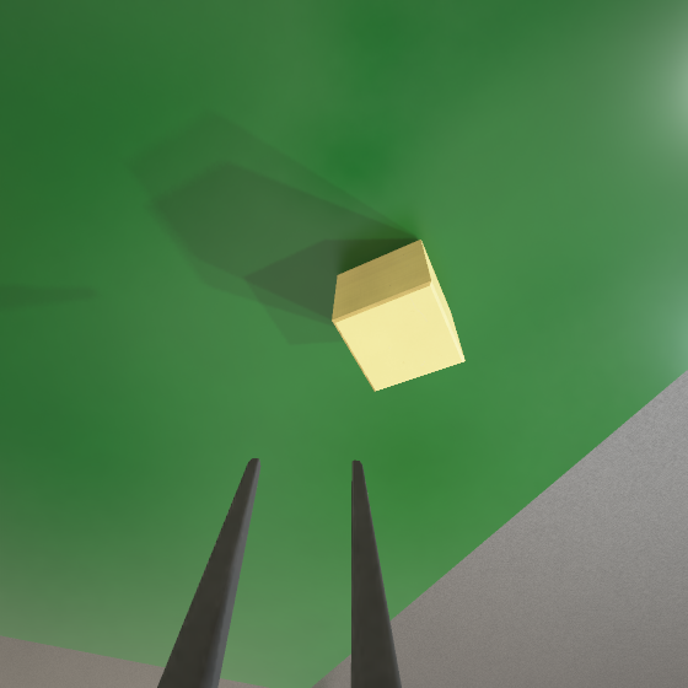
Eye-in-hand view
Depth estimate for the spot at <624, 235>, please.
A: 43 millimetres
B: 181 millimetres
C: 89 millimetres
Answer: B: 181 millimetres
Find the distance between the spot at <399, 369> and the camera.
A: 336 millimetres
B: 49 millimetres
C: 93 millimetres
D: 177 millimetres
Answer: D: 177 millimetres
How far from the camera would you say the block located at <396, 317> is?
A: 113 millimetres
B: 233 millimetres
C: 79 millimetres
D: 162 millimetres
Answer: D: 162 millimetres
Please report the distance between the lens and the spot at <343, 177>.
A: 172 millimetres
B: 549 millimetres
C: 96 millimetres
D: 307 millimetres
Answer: A: 172 millimetres
